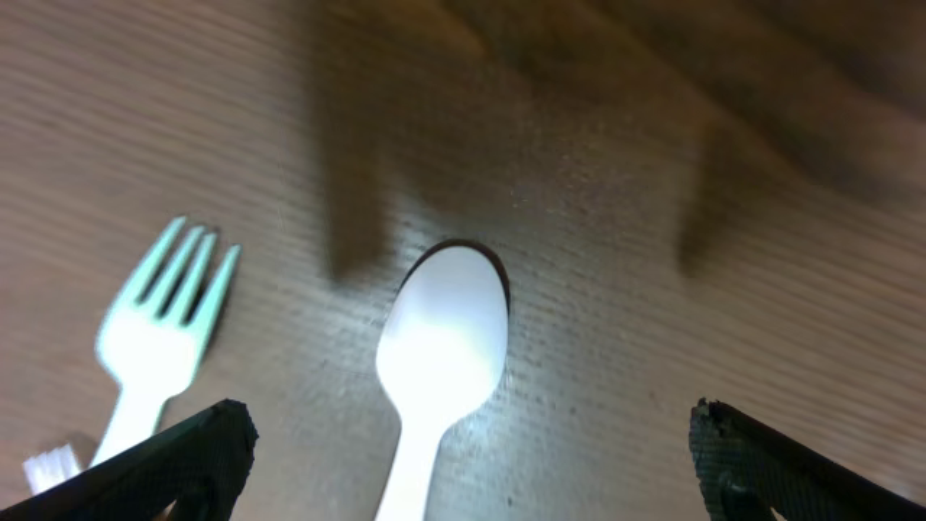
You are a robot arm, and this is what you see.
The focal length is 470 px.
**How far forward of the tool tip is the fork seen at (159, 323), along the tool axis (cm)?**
roughly 2.9 cm

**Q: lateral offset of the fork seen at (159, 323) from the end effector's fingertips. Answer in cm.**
7.8 cm left

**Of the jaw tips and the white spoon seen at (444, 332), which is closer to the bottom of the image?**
the jaw tips

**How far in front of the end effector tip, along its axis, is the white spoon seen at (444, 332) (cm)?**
roughly 2.7 cm

